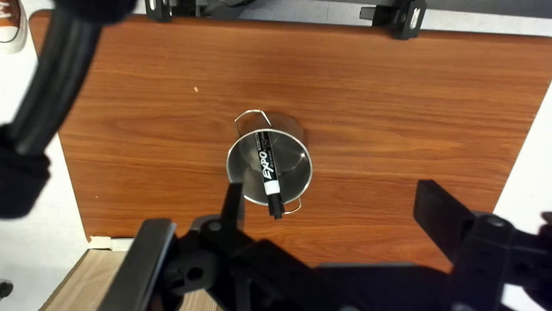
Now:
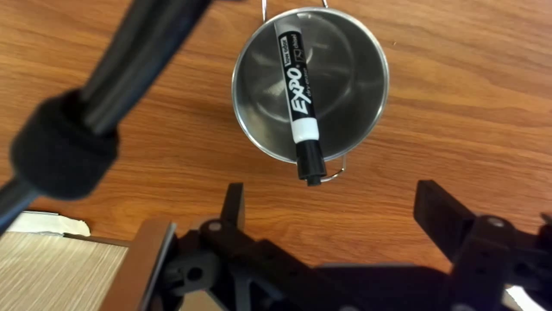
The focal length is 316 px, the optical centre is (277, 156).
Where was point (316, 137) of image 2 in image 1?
[278, 191]
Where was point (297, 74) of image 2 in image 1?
[264, 155]
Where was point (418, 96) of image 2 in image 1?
[354, 149]
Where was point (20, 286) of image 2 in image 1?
hidden
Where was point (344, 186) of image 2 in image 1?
[318, 208]
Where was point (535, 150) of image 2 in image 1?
[449, 174]
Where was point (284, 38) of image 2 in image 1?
[256, 134]
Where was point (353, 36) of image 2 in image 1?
[294, 131]
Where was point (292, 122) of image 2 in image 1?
[264, 183]
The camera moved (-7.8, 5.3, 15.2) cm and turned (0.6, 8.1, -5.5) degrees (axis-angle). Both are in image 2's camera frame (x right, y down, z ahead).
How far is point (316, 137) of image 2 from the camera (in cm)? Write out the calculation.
In image 1: (278, 191)
Lens distortion: small
Without the rotation = (278, 191) rotated by (-0.6, -8.1, 5.5) degrees = (230, 193)
Shift in x = 230 - 316 = -86 px
Pixels from centre = 230 - 277 = -47 px
Depth = (focal length * move right - pixels from centre * move ahead) / shift = (316 * (-7.8) - (-47) * 15.2) / (-86) = (-2464.8 - (-714.4)) / (-86) = -1750.4 / (-86) = 20.4 cm
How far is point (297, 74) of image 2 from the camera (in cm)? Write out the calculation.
In image 1: (264, 155)
Lens distortion: small
Without the rotation = (264, 155) rotated by (-0.6, -8.1, 5.5) degrees = (219, 155)
Shift in y = 155 - 74 = 81 px
Pixels from centre = 155 - 156 = -1 px
Depth = (focal length * move down - pixels from centre * move ahead) / shift = (316 * 5.3 - (-1) * 15.2) / 81 = (1674.8 - (-15.2)) / 81 = 1690 / 81 = 20.9 cm
